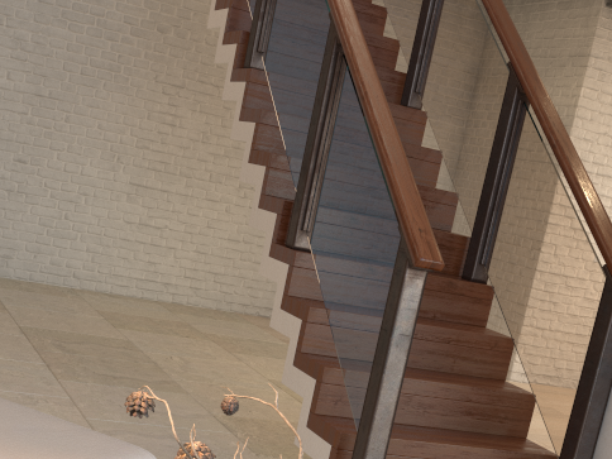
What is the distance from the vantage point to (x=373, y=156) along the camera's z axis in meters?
4.24

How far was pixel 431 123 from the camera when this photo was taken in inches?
226

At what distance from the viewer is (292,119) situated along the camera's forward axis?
5055 millimetres

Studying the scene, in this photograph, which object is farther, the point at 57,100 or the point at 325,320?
the point at 57,100

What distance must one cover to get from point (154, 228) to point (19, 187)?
111 cm

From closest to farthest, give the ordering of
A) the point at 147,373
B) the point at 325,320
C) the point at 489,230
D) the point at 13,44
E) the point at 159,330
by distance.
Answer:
1. the point at 325,320
2. the point at 489,230
3. the point at 147,373
4. the point at 159,330
5. the point at 13,44

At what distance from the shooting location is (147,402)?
52.1 inches

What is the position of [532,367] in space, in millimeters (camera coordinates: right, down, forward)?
(945, 574, 4563)

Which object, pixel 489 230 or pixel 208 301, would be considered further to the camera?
pixel 208 301

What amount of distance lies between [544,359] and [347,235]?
3.20ft

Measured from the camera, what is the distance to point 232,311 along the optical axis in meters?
9.37

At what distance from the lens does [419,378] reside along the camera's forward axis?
439 centimetres

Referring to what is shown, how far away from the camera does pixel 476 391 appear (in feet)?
14.7

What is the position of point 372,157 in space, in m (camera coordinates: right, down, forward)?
(0.25, -0.26, 4.25)

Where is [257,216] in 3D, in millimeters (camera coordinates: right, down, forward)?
(-223, -51, 5124)

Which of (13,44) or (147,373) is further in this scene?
(13,44)

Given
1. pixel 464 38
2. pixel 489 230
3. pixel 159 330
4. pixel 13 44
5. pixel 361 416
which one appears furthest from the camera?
pixel 13 44

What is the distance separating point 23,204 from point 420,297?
18.0 ft

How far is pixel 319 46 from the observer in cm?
491

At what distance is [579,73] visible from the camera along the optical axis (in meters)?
8.63

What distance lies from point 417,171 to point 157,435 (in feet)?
6.28

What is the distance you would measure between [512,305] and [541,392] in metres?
0.46

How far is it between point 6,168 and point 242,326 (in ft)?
7.06
